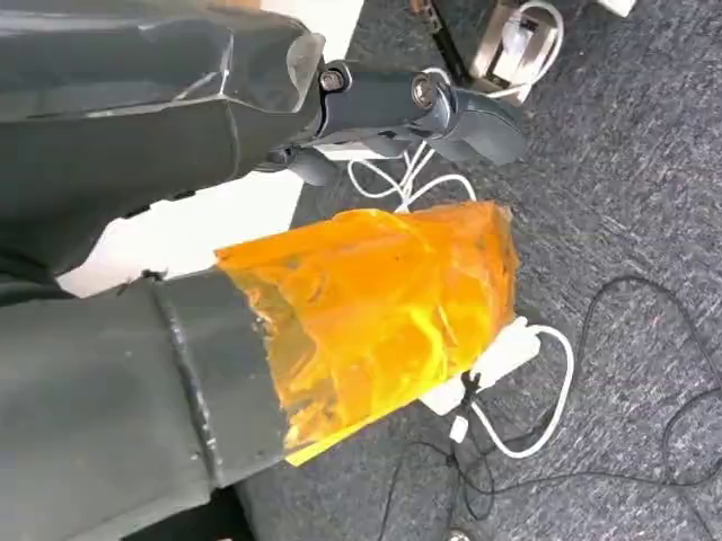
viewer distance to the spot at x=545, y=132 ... 62.9 centimetres
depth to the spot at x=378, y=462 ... 92.4 centimetres
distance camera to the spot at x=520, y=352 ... 64.3 centimetres
